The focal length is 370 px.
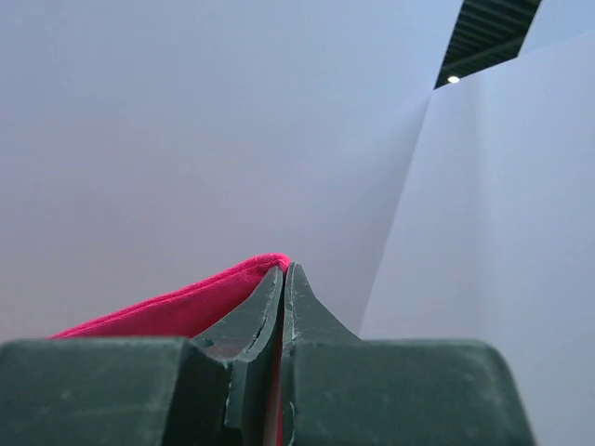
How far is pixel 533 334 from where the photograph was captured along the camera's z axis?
1.379 feet

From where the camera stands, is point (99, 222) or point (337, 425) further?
point (99, 222)

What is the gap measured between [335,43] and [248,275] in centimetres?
71.2

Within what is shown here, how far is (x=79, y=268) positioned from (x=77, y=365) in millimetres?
839

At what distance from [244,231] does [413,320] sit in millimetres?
382

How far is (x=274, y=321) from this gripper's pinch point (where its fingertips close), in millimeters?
59

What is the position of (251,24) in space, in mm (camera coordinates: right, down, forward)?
(-92, -387, 702)

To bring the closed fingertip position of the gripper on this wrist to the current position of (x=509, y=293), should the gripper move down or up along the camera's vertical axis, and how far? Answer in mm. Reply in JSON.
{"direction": "down", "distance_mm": 68}

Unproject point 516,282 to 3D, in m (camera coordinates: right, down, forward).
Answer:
(0.275, 0.072, 0.461)

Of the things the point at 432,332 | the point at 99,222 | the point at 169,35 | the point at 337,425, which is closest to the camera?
the point at 337,425

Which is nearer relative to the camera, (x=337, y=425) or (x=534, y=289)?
(x=337, y=425)

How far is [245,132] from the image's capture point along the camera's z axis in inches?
29.25

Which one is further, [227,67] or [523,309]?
[227,67]

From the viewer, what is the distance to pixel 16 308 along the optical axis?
0.748 metres

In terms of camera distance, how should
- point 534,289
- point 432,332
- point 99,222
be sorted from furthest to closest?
point 99,222, point 432,332, point 534,289

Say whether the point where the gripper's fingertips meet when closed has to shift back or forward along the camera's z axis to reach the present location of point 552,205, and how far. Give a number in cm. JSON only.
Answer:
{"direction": "forward", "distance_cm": 28.4}

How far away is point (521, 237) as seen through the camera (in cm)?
46.9

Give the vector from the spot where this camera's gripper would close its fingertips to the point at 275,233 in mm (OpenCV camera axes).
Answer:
(-46, -2, 652)

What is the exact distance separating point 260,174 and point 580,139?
1.749ft

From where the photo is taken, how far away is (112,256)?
2.473ft

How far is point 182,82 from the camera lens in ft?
2.313

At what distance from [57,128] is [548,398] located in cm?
86.9

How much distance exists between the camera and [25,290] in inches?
29.23

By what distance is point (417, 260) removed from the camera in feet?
2.319

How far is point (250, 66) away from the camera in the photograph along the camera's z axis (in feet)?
2.354

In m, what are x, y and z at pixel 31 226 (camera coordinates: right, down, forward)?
(-0.529, 0.001, 0.717)

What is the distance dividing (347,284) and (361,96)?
1.378ft
